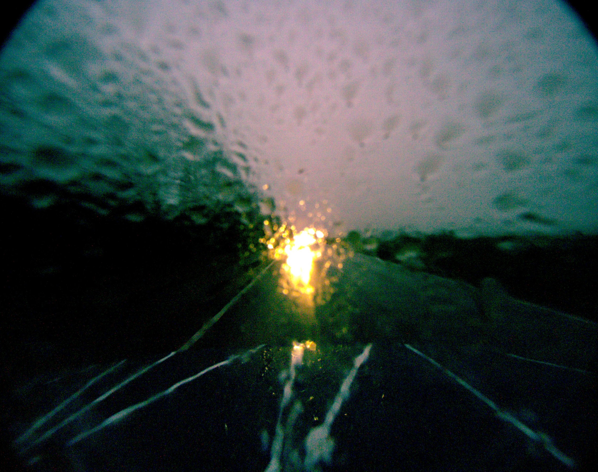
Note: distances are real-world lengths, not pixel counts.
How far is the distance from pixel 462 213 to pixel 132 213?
15001 mm

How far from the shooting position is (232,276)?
10.3m

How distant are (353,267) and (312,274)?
260cm

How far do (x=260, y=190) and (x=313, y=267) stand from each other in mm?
32088

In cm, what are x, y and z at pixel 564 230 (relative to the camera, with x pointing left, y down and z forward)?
(-202, -6, 160)

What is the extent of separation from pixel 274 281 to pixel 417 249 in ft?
113

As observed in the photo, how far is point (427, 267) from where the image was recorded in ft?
37.1

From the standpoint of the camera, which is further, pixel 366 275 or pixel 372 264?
pixel 372 264

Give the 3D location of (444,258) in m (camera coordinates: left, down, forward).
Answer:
(-16.53, 2.26, 24.11)

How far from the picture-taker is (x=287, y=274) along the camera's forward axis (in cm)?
924

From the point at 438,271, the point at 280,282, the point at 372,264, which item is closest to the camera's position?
the point at 280,282

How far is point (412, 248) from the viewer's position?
37.9m

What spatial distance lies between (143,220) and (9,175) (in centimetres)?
505

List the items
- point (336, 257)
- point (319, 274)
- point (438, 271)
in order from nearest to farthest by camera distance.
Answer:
1. point (319, 274)
2. point (438, 271)
3. point (336, 257)

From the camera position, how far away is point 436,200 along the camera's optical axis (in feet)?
6.71

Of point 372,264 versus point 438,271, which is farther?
point 372,264

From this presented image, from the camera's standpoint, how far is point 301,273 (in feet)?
30.7

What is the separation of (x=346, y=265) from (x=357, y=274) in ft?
7.87

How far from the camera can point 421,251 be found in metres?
31.6

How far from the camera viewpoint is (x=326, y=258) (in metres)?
14.8

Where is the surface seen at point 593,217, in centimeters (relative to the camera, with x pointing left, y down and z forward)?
(-214, -15, 153)

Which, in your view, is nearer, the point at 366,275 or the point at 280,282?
the point at 280,282

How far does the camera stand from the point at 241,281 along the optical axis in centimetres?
871
